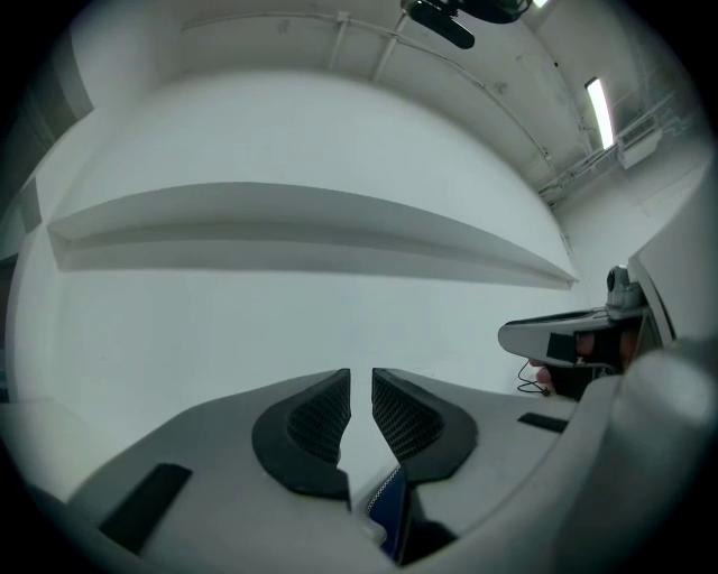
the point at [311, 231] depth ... 52.7 centimetres.
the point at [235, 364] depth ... 34.7 centimetres.
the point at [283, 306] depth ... 43.3 centimetres.
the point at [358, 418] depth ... 39.5 centimetres.
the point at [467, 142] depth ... 68.9 centimetres.
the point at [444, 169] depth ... 55.8 centimetres.
